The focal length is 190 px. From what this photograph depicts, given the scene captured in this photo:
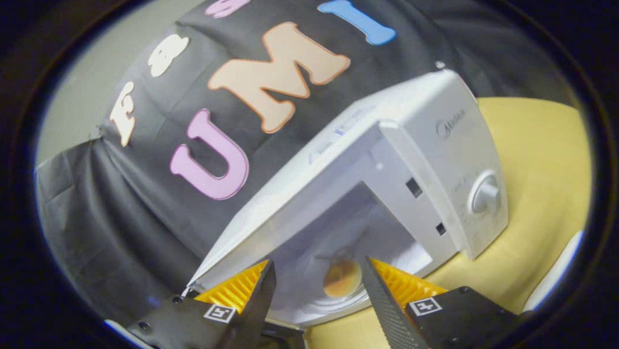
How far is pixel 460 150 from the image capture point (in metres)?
0.113

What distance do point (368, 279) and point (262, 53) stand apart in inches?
25.91

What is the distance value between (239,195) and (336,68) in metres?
0.568

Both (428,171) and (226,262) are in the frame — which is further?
(226,262)

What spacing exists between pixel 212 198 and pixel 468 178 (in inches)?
27.90

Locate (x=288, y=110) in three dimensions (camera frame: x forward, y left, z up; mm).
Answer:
(526, 64, 216)

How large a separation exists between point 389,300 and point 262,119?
22.21 inches

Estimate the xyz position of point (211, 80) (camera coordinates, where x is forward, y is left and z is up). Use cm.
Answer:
(48.3, 32.4, 35.5)

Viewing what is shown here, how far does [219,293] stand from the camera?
8.6cm

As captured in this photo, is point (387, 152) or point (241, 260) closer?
point (387, 152)

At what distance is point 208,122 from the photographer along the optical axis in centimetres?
52.8

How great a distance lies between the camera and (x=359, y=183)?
6.18 inches

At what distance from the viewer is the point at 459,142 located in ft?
0.363

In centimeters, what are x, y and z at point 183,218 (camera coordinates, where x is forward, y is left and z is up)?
(63.1, 53.0, -20.0)

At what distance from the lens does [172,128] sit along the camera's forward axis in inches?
20.88

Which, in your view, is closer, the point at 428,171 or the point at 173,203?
the point at 428,171

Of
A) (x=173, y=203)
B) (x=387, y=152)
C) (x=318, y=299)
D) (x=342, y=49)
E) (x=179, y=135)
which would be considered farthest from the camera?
(x=173, y=203)

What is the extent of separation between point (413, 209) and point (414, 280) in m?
0.092

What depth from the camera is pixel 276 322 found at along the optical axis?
0.727 feet

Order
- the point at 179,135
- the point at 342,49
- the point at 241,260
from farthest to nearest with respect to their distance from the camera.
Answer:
the point at 179,135 > the point at 342,49 > the point at 241,260

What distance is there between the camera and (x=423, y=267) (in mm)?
194

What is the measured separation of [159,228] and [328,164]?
892 millimetres

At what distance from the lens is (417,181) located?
0.155m
